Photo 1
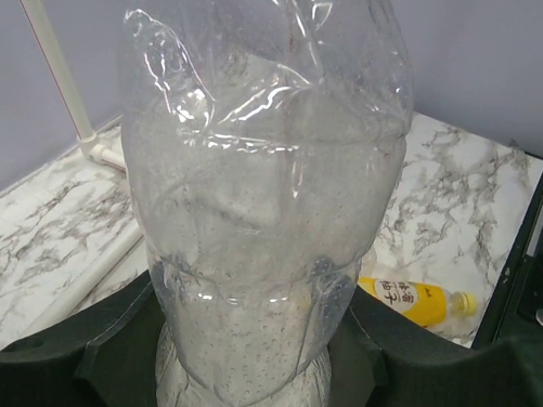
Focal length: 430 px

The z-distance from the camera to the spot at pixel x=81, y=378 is 0.064 m.
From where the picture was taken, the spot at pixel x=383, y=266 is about 0.605 m away.
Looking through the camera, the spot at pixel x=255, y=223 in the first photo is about 0.092 m away.
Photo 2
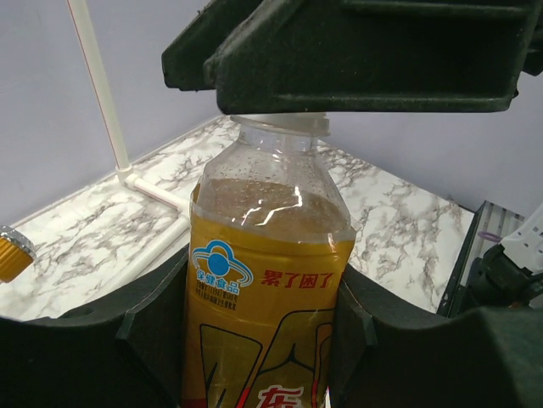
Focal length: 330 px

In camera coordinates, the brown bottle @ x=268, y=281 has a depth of 0.092 m.
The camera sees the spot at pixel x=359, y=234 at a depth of 0.703 m.
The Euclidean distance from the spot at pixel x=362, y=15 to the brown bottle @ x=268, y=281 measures 0.071 m.
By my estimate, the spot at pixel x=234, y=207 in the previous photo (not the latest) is 0.091 m from the camera.
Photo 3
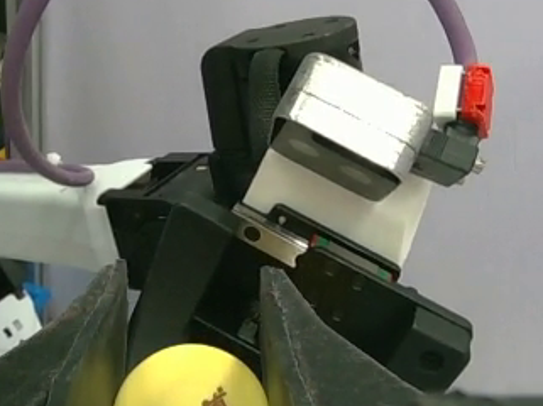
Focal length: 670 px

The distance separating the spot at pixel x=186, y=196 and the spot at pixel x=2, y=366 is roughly 0.130 m.
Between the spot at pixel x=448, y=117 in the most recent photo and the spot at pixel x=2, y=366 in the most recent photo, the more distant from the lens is the spot at pixel x=448, y=117 in the most recent photo.
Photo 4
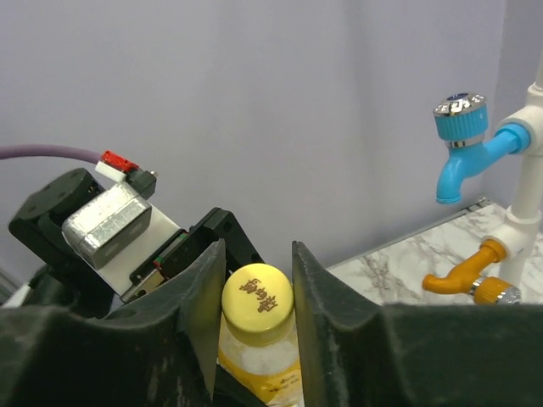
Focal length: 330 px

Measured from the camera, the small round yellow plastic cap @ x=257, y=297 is 0.127 m away.
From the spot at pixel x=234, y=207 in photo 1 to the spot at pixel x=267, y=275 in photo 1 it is 0.018 m.
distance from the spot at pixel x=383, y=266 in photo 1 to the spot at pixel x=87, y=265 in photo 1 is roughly 0.421 m
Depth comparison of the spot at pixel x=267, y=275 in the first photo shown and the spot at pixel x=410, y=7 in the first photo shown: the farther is the spot at pixel x=410, y=7 in the first photo shown.
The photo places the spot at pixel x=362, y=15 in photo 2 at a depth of 0.079 m.
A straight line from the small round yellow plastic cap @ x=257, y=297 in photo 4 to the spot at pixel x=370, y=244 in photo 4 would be 0.755 m long.
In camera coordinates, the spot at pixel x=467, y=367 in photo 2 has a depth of 0.039 m.
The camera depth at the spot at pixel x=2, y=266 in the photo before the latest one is 0.499 m.
